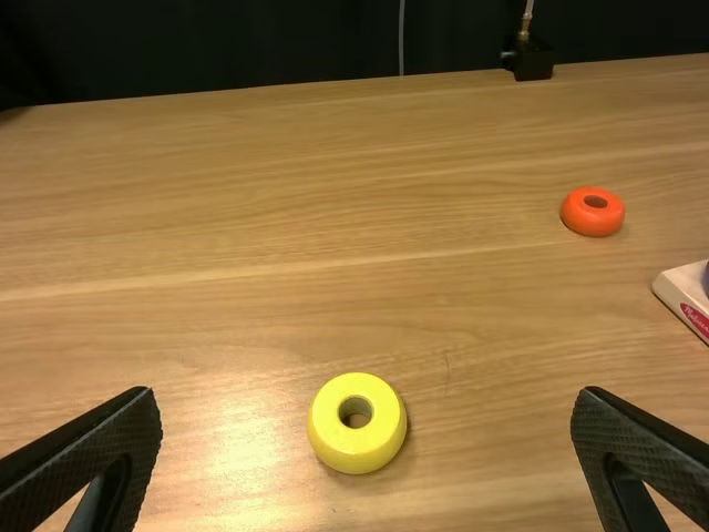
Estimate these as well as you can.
Is the spot at pixel <627, 302> more remote from the camera than the spot at pixel <379, 120>?
Answer:
no
Is the spot at pixel <218, 410> more remote from the camera than the spot at pixel <100, 316>?
Answer:
no
Is the spot at pixel <525, 410> more remote from the camera than the spot at pixel <626, 196>?
Answer:
no
If I'm looking through this camera, how far away is the spot at pixel <140, 309>? In cm, please. Digits only.
Answer:
28.7
